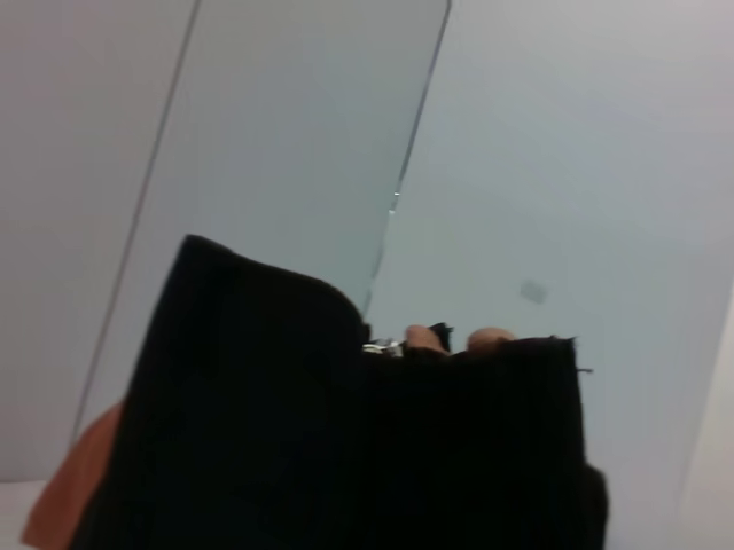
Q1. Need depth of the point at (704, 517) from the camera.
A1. 1701 mm.

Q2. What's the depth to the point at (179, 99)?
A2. 561 mm.

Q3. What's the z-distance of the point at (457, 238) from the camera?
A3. 882 mm.

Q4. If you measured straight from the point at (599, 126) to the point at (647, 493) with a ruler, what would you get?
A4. 418 mm.

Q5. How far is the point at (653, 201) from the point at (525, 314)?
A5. 190 mm.

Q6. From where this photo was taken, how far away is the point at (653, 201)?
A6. 793 mm.

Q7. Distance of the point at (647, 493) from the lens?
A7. 739 mm.

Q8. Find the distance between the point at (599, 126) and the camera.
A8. 835 mm.

